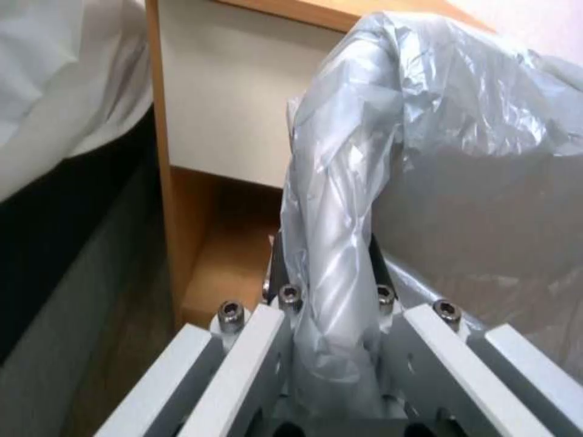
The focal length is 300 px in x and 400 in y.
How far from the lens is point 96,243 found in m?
0.46

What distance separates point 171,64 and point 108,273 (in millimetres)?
341

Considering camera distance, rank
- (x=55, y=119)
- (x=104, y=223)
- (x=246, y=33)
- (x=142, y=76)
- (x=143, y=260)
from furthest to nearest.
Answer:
(x=143, y=260) → (x=104, y=223) → (x=142, y=76) → (x=246, y=33) → (x=55, y=119)

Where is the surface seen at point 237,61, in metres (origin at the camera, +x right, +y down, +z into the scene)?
(-0.057, -0.119, 0.299)

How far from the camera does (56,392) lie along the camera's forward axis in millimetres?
399

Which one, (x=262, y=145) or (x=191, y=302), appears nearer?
(x=262, y=145)

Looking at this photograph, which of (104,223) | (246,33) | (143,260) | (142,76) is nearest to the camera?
(246,33)

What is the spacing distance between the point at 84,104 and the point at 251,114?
0.16m

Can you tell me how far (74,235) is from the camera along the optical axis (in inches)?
13.72

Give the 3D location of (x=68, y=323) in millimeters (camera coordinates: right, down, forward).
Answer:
(-318, 113, 412)

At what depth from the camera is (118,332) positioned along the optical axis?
1.661 ft

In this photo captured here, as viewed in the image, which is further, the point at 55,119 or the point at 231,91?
the point at 231,91

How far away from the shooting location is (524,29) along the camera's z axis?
560 mm

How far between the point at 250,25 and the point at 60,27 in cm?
15.7

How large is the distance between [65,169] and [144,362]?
278 millimetres

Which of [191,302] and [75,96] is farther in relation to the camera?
[191,302]

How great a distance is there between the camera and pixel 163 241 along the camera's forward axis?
0.64 meters

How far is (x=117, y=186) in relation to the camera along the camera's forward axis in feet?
1.47

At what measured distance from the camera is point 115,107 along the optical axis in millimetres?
338

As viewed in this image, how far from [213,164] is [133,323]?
0.31 metres

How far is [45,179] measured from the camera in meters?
0.28

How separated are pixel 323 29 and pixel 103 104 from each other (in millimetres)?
244

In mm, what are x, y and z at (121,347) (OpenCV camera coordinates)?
(-289, 165, 492)
